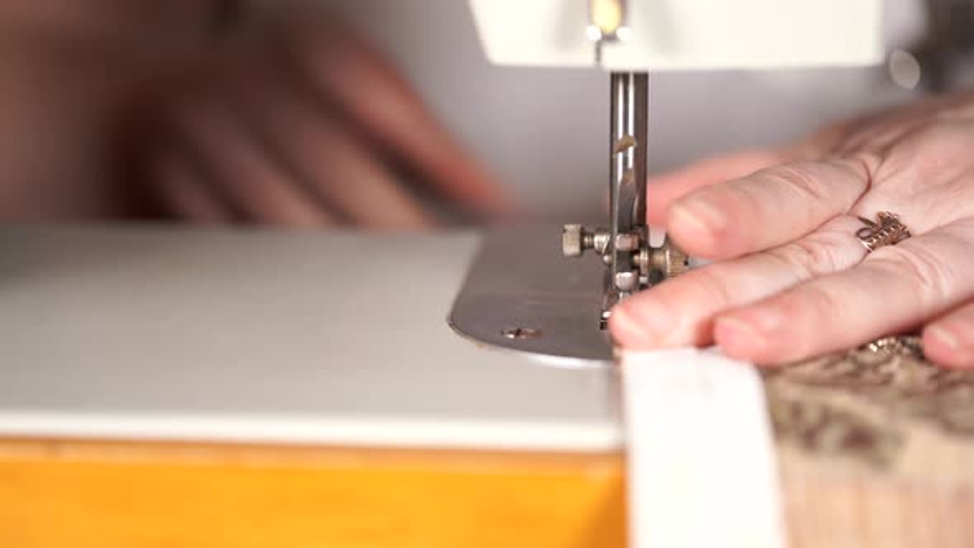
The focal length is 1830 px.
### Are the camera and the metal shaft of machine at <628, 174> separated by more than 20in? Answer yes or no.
no

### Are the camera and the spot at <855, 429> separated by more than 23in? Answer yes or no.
no

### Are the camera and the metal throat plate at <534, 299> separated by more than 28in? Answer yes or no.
no

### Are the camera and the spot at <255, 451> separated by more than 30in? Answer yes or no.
no

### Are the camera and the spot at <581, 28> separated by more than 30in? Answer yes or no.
no

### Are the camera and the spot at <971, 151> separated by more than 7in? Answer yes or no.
yes

